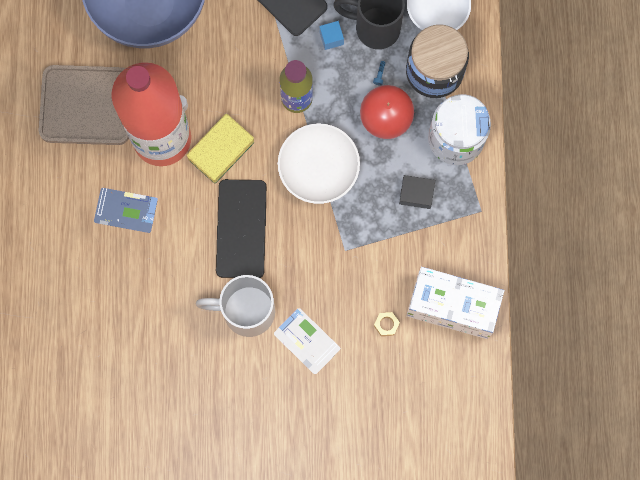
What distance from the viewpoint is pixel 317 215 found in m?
2.245

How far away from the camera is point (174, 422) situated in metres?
2.189

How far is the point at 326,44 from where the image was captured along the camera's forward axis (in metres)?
2.263

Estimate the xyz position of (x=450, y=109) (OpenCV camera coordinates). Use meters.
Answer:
(0.185, -0.185, 2.164)

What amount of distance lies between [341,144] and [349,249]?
156 millimetres

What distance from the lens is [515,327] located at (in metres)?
3.099

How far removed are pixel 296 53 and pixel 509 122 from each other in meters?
0.990

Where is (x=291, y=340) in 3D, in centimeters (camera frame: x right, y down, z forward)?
(-4.1, 14.6, 221.0)

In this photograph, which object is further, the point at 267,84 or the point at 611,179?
the point at 611,179

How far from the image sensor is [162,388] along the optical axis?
2.198 meters

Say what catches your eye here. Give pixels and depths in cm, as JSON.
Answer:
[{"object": "bottle", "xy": [152, 113], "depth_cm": 201.4}, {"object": "phone", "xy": [241, 228], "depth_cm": 223.3}]

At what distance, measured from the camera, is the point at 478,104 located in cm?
216.6

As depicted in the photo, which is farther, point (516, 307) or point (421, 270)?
point (516, 307)

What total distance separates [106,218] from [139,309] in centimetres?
14.4

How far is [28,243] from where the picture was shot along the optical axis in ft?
7.337

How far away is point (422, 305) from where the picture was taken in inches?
84.34

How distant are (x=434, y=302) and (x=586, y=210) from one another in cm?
108.4
